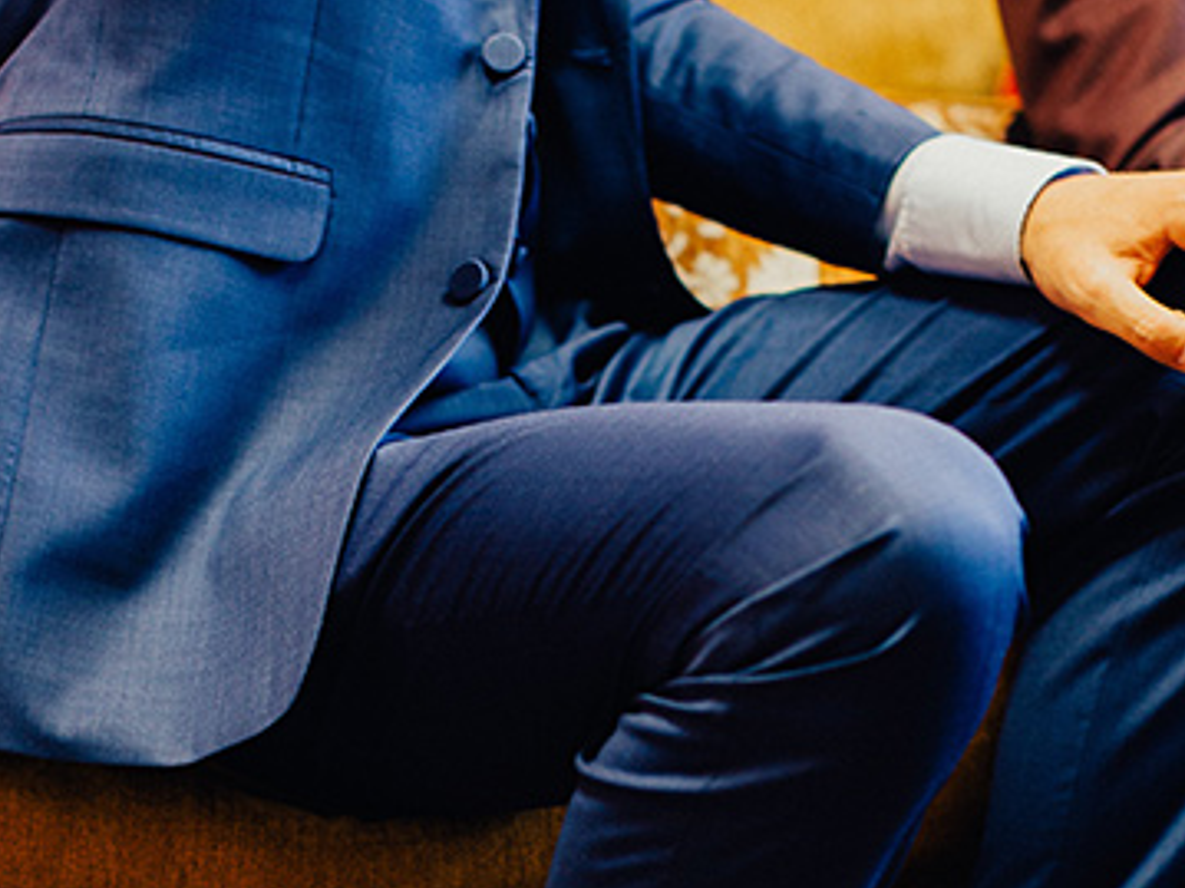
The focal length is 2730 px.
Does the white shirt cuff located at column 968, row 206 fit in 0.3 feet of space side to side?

yes

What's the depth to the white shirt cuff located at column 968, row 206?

4.5 feet

